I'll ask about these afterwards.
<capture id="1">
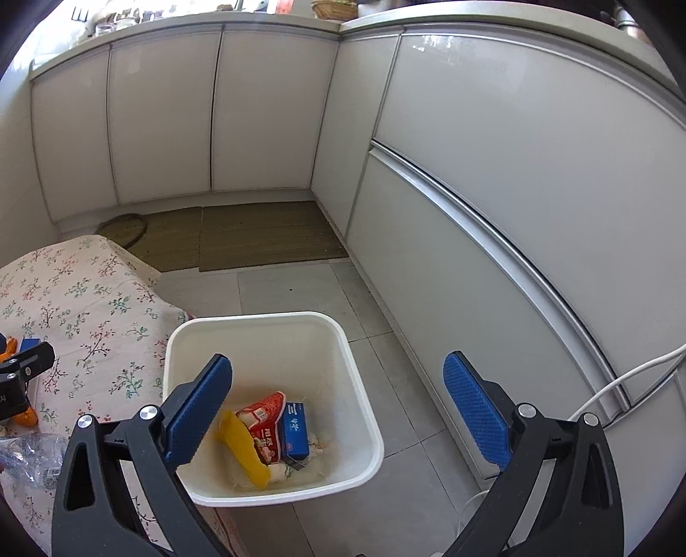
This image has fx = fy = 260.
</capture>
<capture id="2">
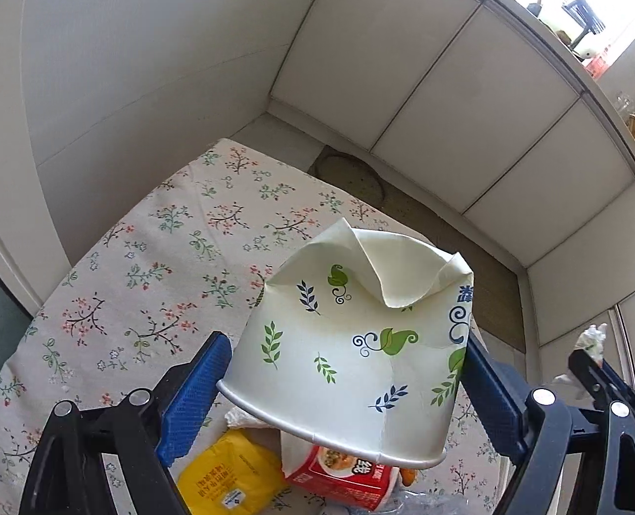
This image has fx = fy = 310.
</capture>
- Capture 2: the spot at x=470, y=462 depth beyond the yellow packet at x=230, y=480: 10.5 cm
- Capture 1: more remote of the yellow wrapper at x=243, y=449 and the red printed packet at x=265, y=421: the red printed packet
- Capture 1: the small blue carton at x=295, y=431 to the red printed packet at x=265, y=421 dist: 6.6 cm
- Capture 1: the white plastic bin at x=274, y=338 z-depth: 34.5 cm
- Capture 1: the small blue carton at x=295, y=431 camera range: 40.9 cm
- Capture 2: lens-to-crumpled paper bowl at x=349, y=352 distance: 9.8 cm
